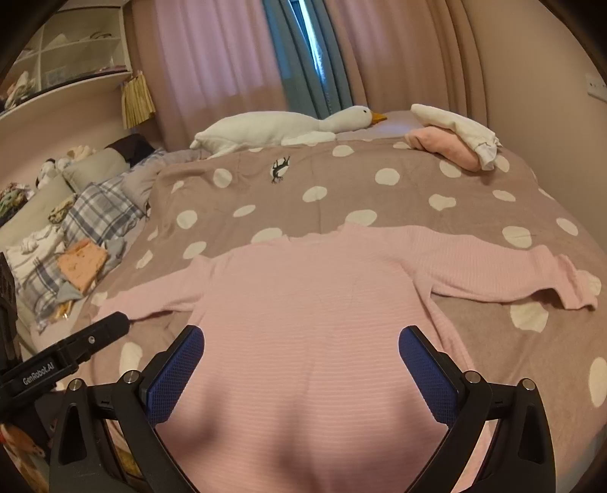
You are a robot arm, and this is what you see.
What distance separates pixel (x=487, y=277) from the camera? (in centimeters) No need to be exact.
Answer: 26 centimeters.
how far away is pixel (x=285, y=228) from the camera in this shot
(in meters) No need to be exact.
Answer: 0.51 meters.
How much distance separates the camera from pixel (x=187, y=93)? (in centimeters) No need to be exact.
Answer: 119 centimeters.
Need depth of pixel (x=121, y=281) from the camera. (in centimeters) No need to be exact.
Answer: 50 centimeters.
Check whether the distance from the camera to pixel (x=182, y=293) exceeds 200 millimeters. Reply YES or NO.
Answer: YES.
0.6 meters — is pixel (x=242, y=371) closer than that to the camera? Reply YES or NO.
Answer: YES.
